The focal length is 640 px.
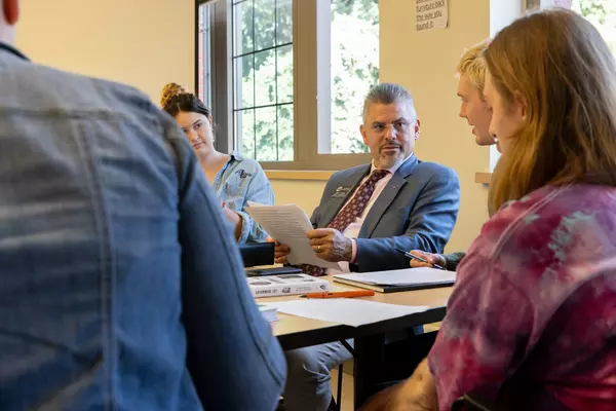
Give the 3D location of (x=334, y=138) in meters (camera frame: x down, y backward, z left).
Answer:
(-0.39, -3.75, -0.15)

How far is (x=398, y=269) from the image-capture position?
6.67ft

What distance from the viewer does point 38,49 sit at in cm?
443

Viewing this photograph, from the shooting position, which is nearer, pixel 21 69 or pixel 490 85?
pixel 21 69

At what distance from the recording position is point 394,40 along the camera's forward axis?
2.93 metres

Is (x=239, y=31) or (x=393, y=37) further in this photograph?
(x=239, y=31)

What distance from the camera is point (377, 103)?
2.55 metres

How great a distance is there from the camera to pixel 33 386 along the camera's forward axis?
469mm

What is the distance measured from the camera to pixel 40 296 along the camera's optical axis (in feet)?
1.55

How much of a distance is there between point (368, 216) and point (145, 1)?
10.1ft

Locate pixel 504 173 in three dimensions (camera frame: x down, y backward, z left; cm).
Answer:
(-5, -108, -33)

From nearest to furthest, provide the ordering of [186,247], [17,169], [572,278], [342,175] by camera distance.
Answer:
[17,169] → [186,247] → [572,278] → [342,175]

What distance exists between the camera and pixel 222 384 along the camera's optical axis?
623 mm

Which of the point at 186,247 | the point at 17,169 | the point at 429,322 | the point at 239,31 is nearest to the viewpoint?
the point at 17,169

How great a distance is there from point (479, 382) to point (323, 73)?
9.73ft

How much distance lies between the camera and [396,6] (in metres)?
2.91

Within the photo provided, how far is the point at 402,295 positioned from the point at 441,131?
4.44 ft

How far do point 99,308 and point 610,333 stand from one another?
28.1 inches

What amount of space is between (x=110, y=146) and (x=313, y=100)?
3.26 m

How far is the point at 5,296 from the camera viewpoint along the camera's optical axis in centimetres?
47

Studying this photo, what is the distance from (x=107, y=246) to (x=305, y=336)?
70 cm

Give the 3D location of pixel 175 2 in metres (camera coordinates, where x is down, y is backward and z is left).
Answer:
(-1.51, -4.74, 0.99)

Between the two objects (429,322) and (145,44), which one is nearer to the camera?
(429,322)
